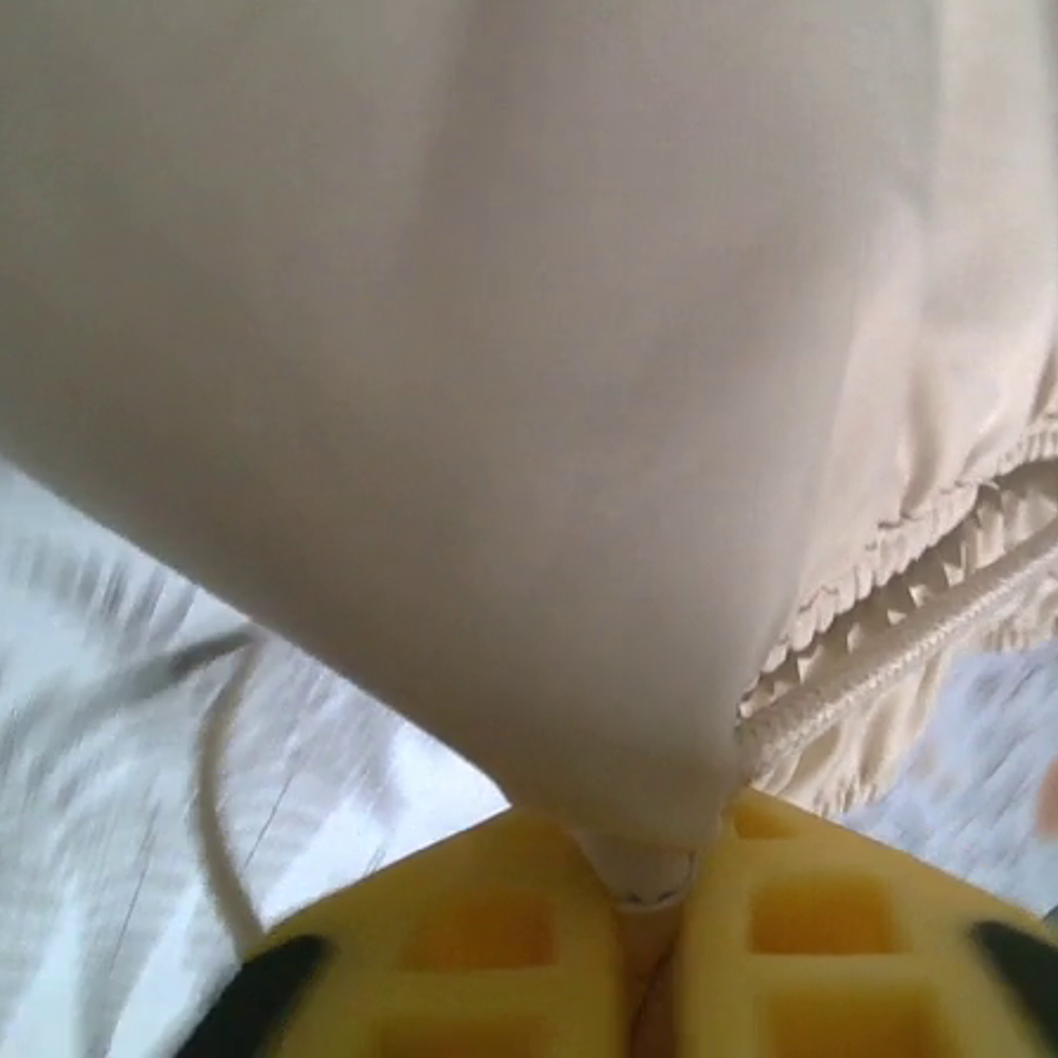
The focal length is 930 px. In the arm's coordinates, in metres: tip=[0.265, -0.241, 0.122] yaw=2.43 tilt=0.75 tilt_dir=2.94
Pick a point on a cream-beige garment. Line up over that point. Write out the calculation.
Cream-beige garment: at (576, 396)
Spot straight below the gripper: (294, 625)
Offset right in the picture ≈ -0.003 m
Offset up in the picture ≈ 0.043 m
Picture right, in the arm's axes = (cos(yaw), sin(yaw)) = (cos(2.43), sin(2.43)) = (-0.757, 0.653)
Picture up, in the arm's axes = (-sin(yaw), cos(yaw)) = (-0.653, -0.757)
Move = offset right × picture right + offset up × picture up = -0.003 × (-0.757, 0.653) + 0.043 × (-0.653, -0.757) = (-0.026, -0.035) m
Target = tip + move = (0.265, -0.241) + (-0.026, -0.035) = (0.239, -0.276) m
Length of the move = √((-0.026)² + (-0.035)²) = 0.044 m
Lined up before the move (within 0.02 m)? 0.044 ≥ 0.02, so no
